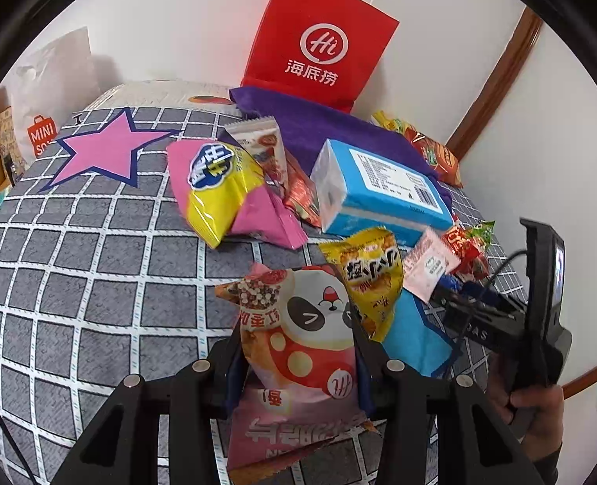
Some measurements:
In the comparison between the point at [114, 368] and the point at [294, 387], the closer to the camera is the point at [294, 387].
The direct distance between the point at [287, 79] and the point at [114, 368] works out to 46.8 cm.
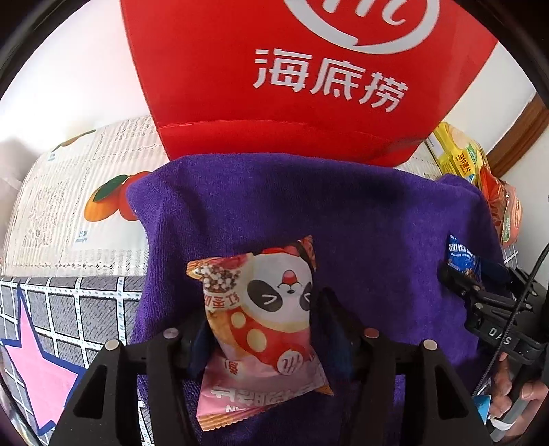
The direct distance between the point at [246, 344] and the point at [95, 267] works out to 13.4 cm.
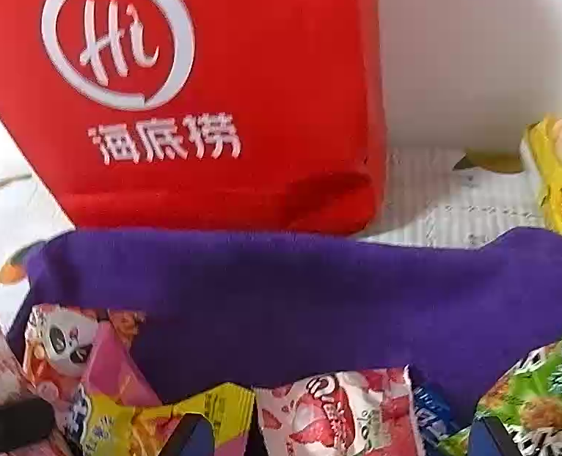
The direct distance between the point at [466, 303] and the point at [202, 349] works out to 14.4 cm.
